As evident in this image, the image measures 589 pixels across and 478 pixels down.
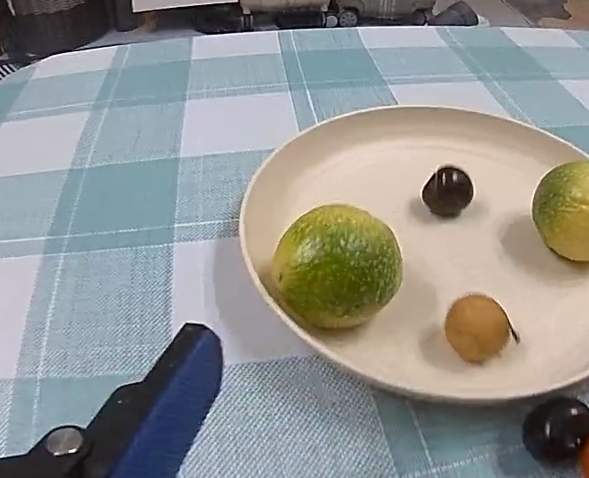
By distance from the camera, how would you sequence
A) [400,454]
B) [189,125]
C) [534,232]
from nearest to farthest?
1. [400,454]
2. [534,232]
3. [189,125]

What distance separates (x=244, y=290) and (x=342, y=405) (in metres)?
0.086

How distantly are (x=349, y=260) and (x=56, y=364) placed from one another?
0.159 metres

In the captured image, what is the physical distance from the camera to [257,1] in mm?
2000

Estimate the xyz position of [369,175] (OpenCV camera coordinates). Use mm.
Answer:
(49, -42, 347)

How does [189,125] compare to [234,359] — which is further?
[189,125]

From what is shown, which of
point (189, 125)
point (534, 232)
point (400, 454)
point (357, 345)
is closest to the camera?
point (400, 454)

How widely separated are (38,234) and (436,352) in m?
0.254

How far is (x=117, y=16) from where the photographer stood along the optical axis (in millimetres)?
2078

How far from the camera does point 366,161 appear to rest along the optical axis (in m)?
0.355

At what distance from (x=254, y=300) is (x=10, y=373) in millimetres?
140

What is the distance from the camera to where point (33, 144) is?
404 millimetres

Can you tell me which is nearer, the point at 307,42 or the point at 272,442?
the point at 272,442

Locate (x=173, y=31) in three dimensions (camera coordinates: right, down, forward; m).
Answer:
(-0.526, -0.827, 2.050)

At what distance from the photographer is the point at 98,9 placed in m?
2.020

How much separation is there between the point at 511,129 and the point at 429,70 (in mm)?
153

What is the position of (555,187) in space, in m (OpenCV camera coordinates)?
(0.141, -0.027, 0.266)

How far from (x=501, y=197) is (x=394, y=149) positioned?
3.21 inches

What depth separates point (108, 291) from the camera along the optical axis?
289 millimetres

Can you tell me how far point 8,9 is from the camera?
6.306ft

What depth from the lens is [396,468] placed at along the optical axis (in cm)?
20.8

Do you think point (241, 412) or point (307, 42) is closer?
point (241, 412)

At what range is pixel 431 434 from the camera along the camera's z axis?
0.717ft
